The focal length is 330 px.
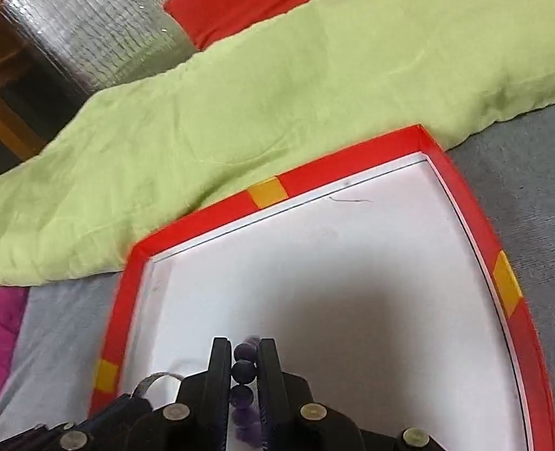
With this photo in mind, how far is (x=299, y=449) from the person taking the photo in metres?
0.064

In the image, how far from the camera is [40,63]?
678 mm

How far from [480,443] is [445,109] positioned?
199 millimetres

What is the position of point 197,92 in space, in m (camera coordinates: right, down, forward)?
(-0.068, -0.119, 0.274)

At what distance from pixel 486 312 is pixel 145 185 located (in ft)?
0.853

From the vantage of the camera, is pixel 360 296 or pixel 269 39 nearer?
pixel 360 296

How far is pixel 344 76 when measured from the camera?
244 millimetres

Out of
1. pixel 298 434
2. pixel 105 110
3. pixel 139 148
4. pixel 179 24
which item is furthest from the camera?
pixel 179 24

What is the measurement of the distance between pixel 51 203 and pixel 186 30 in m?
0.546

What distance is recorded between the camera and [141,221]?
0.891 feet

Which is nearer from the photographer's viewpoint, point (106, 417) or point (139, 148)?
point (106, 417)

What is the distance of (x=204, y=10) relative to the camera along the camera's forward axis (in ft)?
1.983

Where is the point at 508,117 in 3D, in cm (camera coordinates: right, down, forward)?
(18.1, -8.8, 20.4)

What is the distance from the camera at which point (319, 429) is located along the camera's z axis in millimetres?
67

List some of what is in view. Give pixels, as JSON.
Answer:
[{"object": "purple bead bracelet", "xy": [245, 369]}]

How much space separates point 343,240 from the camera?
0.683ft

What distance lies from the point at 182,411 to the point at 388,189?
190 mm

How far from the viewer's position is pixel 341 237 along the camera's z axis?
211mm
